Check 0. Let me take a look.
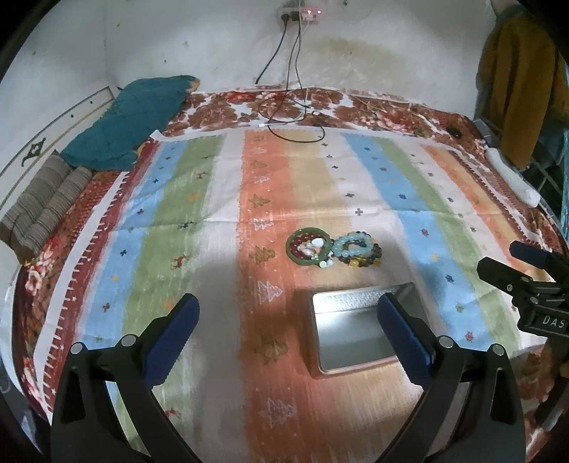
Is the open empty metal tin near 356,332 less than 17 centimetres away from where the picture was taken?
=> no
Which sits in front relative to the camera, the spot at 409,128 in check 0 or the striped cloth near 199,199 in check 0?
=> Of the spot at 409,128 in check 0 and the striped cloth near 199,199 in check 0, the shallower in depth is the striped cloth near 199,199 in check 0.
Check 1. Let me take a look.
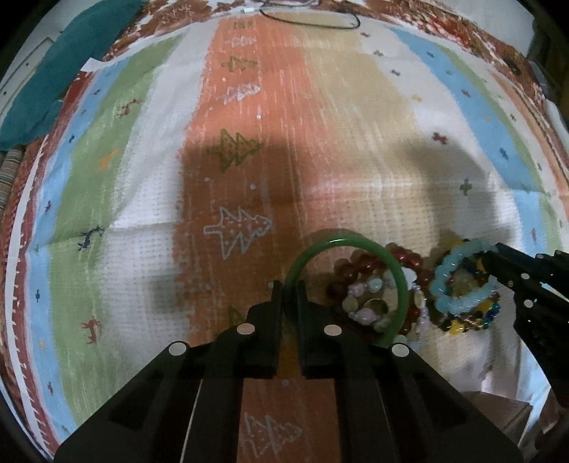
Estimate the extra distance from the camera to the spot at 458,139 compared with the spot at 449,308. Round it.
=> Taking the spot at 449,308 as the reference, the spot at 458,139 is farther away by 5 centimetres.
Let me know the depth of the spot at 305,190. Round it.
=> The distance between the camera and the spot at 305,190 comes out to 14 centimetres.
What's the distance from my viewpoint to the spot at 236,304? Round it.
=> The picture puts the spot at 236,304 at a depth of 12 centimetres.
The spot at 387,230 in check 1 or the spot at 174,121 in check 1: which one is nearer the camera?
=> Between the spot at 387,230 in check 1 and the spot at 174,121 in check 1, the lens is nearest to the spot at 387,230 in check 1.
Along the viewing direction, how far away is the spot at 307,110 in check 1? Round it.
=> The distance from the camera to the spot at 307,110 in check 1 is 16 centimetres.
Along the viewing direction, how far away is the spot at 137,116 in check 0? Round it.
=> The picture puts the spot at 137,116 in check 0 at a depth of 55 centimetres.
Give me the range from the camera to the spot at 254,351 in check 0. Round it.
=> The range from the camera to the spot at 254,351 in check 0 is 24 centimetres.
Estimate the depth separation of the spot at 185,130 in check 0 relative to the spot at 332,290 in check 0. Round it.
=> The depth of the spot at 185,130 in check 0 exceeds that of the spot at 332,290 in check 0 by 34 centimetres.
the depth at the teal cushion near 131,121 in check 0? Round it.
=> The distance between the camera and the teal cushion near 131,121 in check 0 comes out to 53 centimetres.
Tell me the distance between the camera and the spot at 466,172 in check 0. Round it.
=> The picture puts the spot at 466,172 in check 0 at a depth of 61 centimetres.
